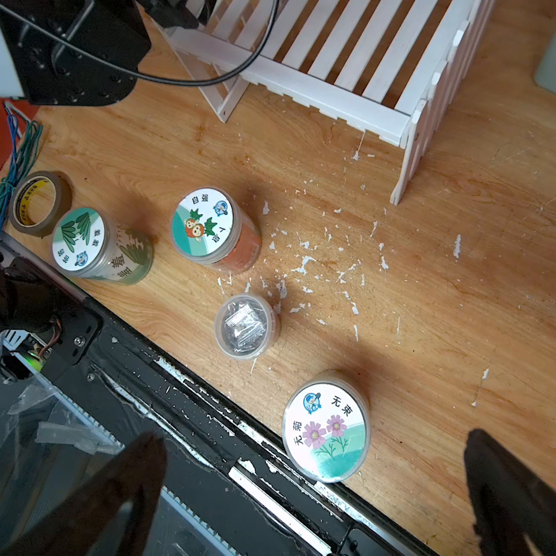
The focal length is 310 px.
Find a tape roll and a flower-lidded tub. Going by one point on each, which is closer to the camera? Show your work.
Tape roll: pixel (41, 180), depth ≈ 50.7 cm
Flower-lidded tub: pixel (325, 413), depth ≈ 29.2 cm
Compare the depths: 29.2 < 50.7
Closer to the camera: flower-lidded tub
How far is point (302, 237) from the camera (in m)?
0.422
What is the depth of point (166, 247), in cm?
45.7
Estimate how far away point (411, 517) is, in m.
0.338
